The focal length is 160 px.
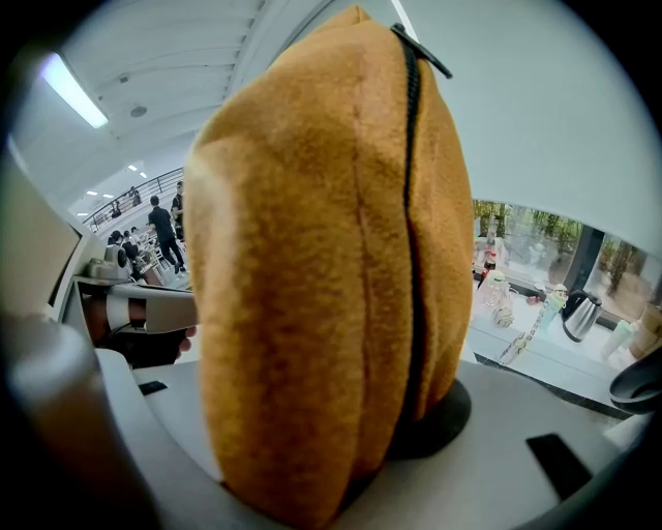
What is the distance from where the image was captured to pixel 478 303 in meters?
0.614

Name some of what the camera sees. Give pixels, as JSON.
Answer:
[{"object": "pillow", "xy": [331, 259]}]
